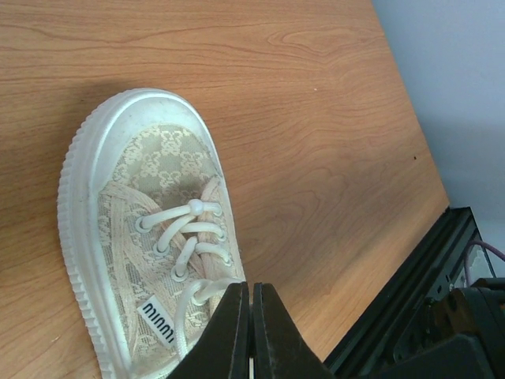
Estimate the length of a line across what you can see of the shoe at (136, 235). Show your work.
True size ≈ 9.7 cm
Edge pixels: (63, 252), (231, 215)
Size in the image = √((231 - 63)² + (252 - 215)²) = 172 px
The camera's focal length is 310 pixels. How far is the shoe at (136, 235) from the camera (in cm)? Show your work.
Distance = focal length × true size / size in the image = 310 × 9.7 / 172 = 17.5 cm
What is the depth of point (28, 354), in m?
0.159
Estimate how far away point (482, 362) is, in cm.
12.3
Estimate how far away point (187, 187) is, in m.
0.199
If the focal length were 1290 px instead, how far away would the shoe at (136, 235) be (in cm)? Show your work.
Distance = focal length × true size / size in the image = 1290 × 9.7 / 172 = 72.7 cm
